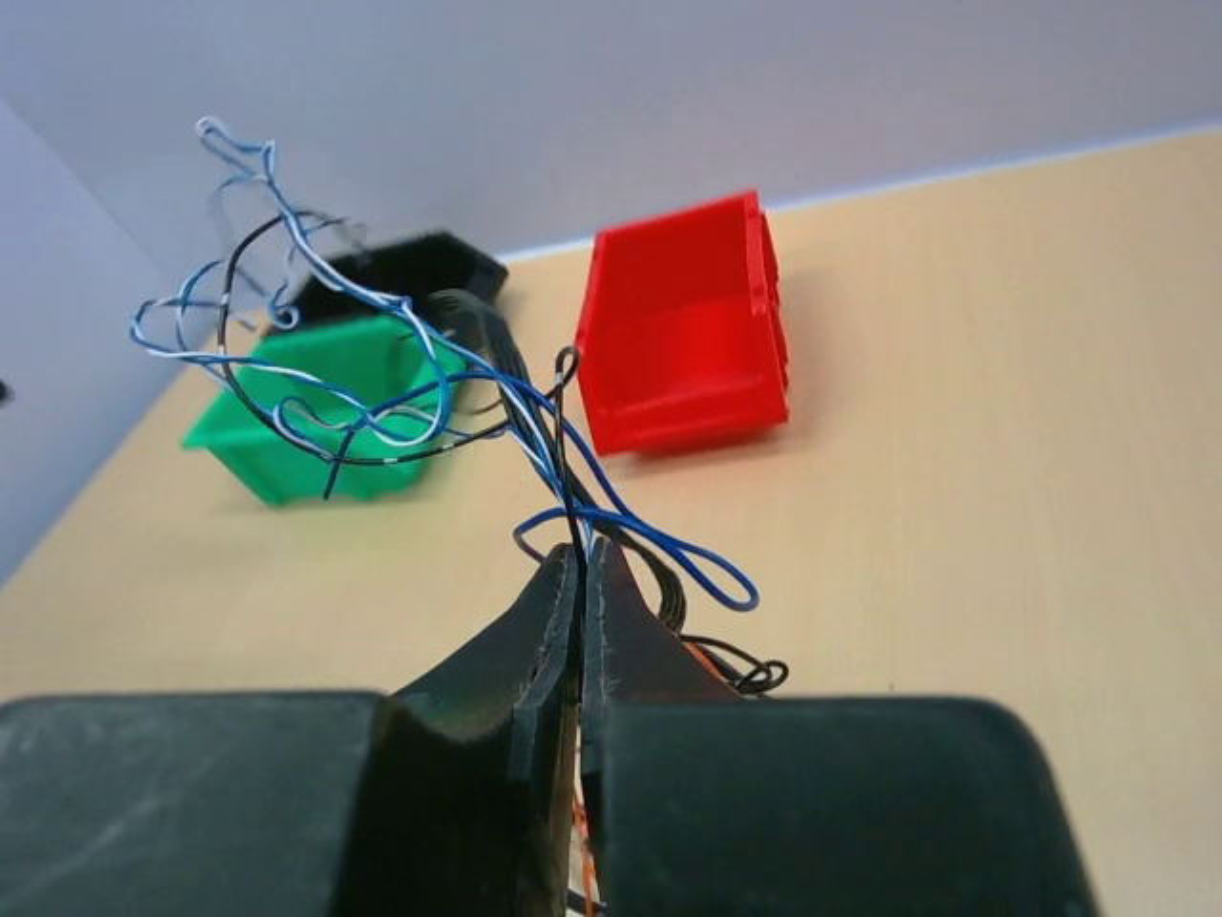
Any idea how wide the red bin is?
It's about 0.119 meters across.
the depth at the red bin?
Its depth is about 0.562 meters.
